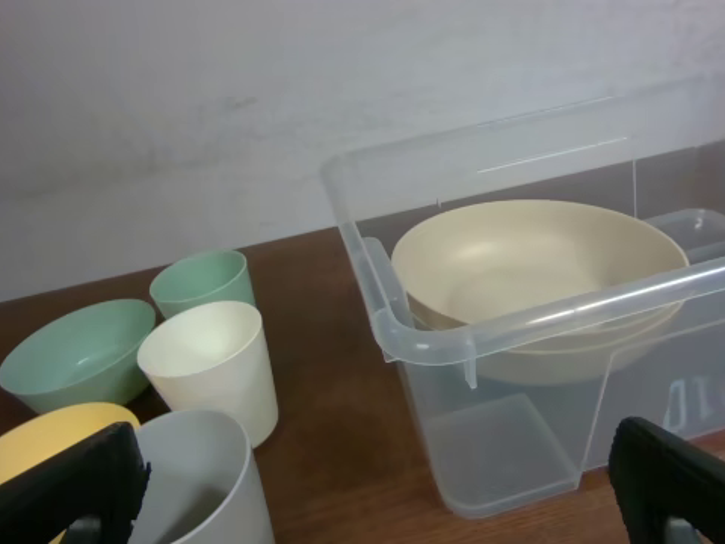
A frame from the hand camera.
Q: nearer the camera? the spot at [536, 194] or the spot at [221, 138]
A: spot at [536, 194]
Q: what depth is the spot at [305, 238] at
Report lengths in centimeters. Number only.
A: 62
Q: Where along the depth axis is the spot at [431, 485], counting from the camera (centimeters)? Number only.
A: 29
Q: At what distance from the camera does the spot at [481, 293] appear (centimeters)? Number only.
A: 40
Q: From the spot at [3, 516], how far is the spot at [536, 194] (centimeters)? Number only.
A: 45
